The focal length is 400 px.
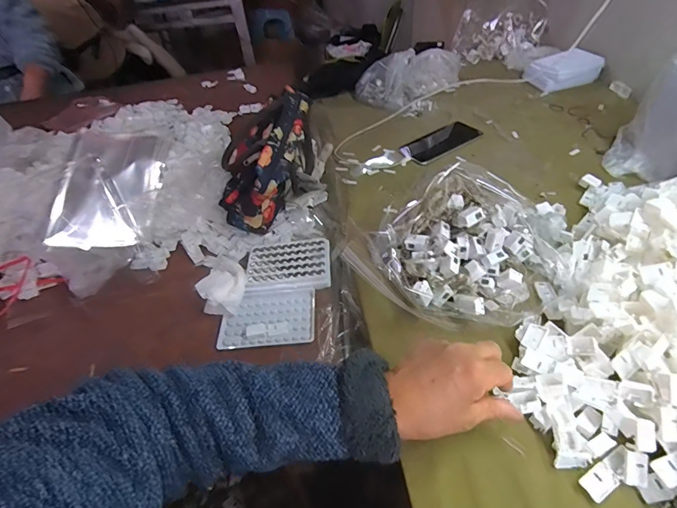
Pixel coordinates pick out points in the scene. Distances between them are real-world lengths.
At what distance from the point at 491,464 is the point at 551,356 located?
0.12 meters

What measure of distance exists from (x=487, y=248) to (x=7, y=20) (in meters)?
1.59

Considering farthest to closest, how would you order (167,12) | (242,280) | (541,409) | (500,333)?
(167,12) → (242,280) → (500,333) → (541,409)

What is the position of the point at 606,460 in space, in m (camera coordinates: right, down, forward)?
(0.234, 0.180, 0.349)

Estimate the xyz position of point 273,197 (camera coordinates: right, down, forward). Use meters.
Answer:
(-0.105, -0.090, 0.640)

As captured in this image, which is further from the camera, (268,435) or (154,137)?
(154,137)

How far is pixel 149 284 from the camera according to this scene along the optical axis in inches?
23.59

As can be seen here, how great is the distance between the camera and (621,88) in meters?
0.83

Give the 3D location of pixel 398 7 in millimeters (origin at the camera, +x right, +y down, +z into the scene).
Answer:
(253, -1033, 1676)

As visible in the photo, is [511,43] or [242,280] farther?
[511,43]

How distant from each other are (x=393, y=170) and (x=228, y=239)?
31.2cm

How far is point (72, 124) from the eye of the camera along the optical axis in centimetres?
111.7

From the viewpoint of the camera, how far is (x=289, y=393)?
329mm

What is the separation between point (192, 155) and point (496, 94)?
0.66m

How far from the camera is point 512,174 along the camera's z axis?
669 millimetres

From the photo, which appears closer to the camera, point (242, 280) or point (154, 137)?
point (242, 280)

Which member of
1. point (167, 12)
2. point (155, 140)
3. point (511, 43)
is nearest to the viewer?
point (155, 140)

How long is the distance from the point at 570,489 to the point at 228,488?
0.88 meters

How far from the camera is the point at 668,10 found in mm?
738

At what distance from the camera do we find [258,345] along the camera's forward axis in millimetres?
525

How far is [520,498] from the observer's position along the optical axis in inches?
13.43

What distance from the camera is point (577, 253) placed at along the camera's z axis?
495 millimetres

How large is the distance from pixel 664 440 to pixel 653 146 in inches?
18.81
